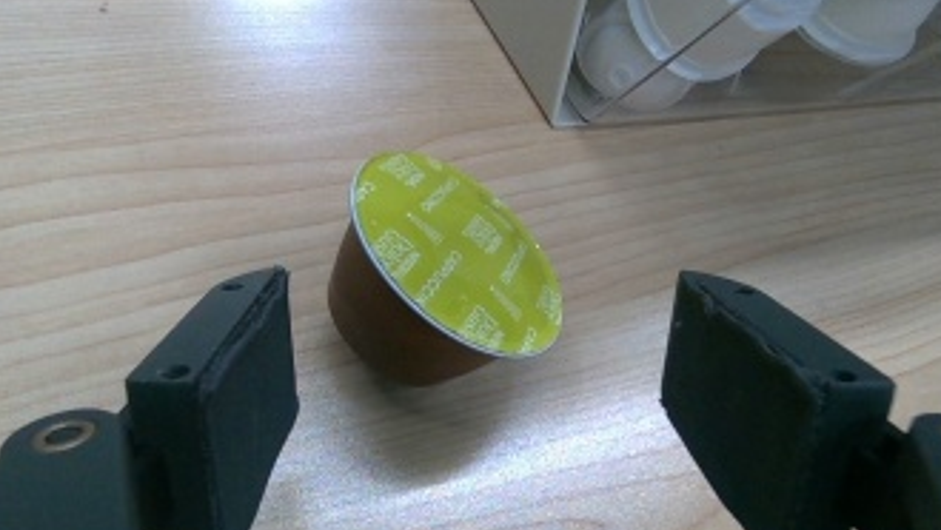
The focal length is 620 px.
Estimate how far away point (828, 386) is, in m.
0.07
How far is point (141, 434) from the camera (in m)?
0.07
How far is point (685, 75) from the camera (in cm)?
18.8
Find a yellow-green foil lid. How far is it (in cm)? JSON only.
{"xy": [457, 255], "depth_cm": 12.5}
